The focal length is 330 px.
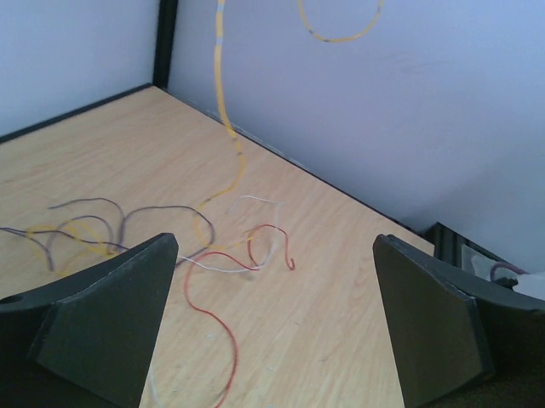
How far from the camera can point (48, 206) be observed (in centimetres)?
45.8

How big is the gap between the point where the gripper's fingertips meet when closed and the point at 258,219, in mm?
418

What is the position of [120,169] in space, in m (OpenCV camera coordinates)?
(-0.252, -0.058, 0.549)

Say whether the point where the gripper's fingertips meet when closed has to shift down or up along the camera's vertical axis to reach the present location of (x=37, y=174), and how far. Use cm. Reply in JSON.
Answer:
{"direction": "up", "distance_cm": 6.3}

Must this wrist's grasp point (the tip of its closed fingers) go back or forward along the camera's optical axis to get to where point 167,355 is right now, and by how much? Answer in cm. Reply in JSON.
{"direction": "forward", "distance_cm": 22.4}

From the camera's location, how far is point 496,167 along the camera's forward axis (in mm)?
613

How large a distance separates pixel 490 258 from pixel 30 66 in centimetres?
92.4

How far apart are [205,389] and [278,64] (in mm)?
595

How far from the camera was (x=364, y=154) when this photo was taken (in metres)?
0.711

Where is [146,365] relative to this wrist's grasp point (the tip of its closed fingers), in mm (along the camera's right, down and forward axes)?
(-38, 39, -33)

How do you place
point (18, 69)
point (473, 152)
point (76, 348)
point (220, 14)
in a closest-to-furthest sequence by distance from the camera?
1. point (76, 348)
2. point (18, 69)
3. point (473, 152)
4. point (220, 14)

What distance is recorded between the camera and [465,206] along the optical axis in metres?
0.678

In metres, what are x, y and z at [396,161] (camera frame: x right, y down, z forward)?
(0.256, -0.091, 0.689)

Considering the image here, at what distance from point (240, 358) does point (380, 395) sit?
18.5 cm

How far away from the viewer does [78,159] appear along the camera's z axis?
0.535 meters

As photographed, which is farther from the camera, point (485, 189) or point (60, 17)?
point (485, 189)

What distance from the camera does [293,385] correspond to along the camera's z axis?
394 mm

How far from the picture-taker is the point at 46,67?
0.553 metres

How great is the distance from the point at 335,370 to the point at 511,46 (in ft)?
1.800

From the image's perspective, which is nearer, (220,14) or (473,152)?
(473,152)

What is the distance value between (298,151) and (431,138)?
28.1 cm

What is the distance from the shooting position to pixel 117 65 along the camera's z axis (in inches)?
27.11

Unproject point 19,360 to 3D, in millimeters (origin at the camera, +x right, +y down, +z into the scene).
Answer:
(-47, 29, 61)

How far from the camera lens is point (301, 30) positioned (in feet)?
2.066

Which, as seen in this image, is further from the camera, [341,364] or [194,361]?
[341,364]

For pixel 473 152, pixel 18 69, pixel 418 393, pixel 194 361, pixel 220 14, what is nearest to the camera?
pixel 418 393

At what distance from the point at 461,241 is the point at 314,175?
0.342m
